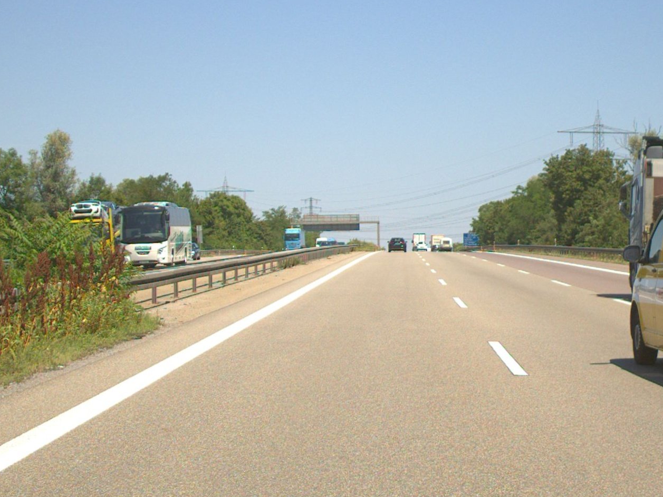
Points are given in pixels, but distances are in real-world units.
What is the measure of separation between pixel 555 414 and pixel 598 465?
3.27 metres

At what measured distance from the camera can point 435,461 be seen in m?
12.0

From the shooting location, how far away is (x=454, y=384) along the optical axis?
18033 millimetres

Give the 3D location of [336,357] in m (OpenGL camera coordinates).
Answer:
(0.06, -1.31, -21.93)

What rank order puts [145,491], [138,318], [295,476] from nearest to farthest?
1. [145,491]
2. [295,476]
3. [138,318]

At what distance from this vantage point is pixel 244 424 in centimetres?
1440

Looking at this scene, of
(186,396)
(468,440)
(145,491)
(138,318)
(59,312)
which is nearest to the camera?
(145,491)

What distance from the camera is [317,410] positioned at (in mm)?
15408

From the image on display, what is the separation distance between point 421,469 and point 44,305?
10681 millimetres

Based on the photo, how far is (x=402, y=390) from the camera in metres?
17.4

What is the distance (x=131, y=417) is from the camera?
14.7 meters

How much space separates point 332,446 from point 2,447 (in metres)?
2.31

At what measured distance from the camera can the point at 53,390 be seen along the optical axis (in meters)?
17.1

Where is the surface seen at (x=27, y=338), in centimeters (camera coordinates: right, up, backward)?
(-344, -101, -2054)

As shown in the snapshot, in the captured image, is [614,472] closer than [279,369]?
Yes

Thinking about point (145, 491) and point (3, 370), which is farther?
point (3, 370)

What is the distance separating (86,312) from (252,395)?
8.10 m

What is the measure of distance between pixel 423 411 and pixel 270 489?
4.98 meters

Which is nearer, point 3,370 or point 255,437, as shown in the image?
point 255,437

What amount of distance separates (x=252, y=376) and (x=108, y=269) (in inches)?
321

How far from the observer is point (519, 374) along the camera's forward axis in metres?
19.4

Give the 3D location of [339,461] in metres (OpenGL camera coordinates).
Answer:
(0.05, -1.40, -11.94)

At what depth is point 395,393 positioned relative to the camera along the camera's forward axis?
17.0 meters
